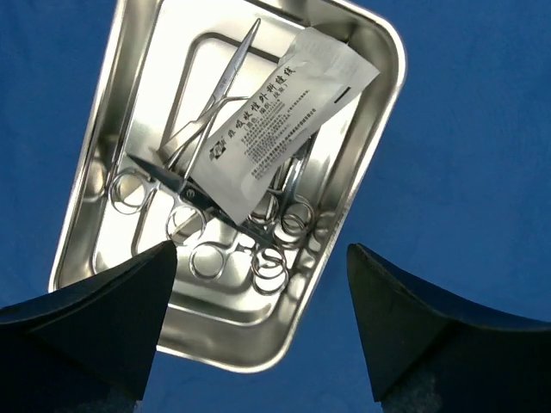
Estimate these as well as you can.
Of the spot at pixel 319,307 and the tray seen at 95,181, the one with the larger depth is the spot at pixel 319,307.
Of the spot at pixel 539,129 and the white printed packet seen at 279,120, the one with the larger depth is the spot at pixel 539,129.
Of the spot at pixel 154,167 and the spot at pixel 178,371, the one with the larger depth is the spot at pixel 178,371.
